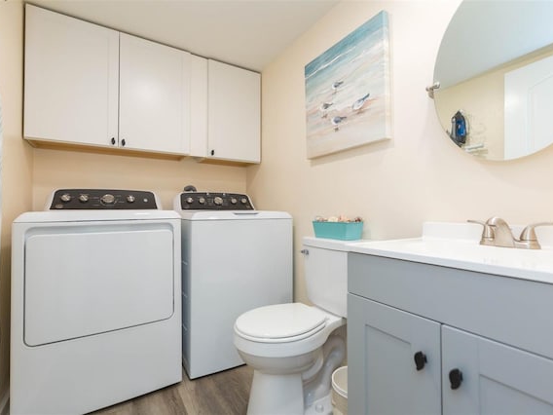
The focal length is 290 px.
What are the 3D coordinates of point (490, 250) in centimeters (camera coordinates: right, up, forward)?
(73, -15, 97)

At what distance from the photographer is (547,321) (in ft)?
1.91

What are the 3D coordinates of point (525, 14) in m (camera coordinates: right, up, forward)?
(0.87, 0.68, 1.00)

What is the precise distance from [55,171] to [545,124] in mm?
2761

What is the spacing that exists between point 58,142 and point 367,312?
210 centimetres

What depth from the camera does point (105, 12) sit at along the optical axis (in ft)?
6.19

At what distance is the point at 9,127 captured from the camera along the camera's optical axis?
1.57 m

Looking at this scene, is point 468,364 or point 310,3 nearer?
point 468,364

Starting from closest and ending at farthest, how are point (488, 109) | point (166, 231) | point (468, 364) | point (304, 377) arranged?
point (468, 364) < point (488, 109) < point (304, 377) < point (166, 231)

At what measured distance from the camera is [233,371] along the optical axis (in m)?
1.92

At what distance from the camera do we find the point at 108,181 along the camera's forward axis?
7.60 ft

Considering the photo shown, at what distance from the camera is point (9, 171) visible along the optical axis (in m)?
1.56

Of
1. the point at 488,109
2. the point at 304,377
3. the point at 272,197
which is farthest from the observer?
the point at 272,197

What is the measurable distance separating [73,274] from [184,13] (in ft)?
5.50

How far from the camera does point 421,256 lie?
0.82 metres

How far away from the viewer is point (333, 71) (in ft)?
5.79

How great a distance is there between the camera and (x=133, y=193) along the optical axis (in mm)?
2021

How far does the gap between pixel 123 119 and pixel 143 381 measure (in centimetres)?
167

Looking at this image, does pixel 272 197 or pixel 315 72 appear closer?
pixel 315 72

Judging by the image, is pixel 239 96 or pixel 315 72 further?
pixel 239 96

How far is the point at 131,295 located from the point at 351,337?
123 centimetres

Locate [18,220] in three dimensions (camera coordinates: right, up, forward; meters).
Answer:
(-1.22, -0.06, 1.42)

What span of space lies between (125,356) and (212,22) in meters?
2.12
